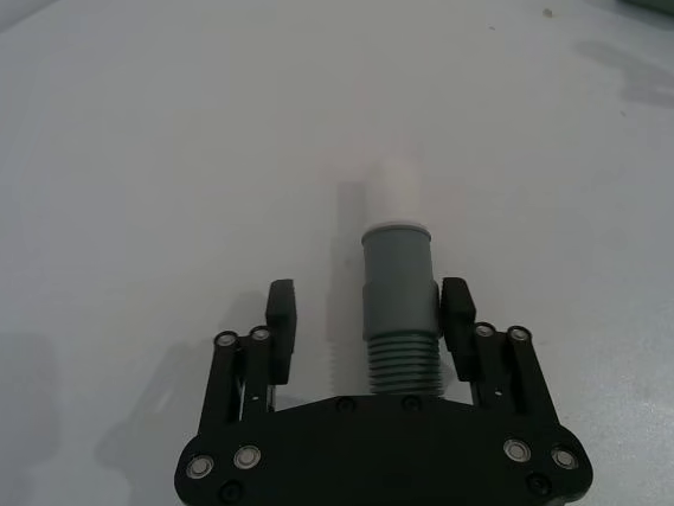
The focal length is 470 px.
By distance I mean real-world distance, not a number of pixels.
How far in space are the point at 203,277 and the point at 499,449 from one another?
0.13 metres

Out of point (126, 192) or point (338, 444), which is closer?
point (338, 444)

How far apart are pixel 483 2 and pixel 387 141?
0.329 feet

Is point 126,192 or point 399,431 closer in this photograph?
point 399,431

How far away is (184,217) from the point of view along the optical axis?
200mm

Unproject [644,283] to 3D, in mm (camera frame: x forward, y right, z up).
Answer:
(182, 124, -12)

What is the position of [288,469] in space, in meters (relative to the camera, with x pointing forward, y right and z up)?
(0.097, -0.010, -0.045)

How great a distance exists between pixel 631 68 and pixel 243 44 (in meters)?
0.19

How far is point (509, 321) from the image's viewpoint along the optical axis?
179 mm

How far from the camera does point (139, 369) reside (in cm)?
17.8

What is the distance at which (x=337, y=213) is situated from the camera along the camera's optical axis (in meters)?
0.20

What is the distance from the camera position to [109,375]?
178 millimetres

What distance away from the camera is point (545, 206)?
0.20 metres

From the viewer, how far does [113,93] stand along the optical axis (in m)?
0.23

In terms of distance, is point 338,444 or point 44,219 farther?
point 44,219

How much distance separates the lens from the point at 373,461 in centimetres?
9.8

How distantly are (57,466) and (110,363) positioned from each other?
3.8 cm

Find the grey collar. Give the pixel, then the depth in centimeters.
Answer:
(396, 289), 16.0 centimeters
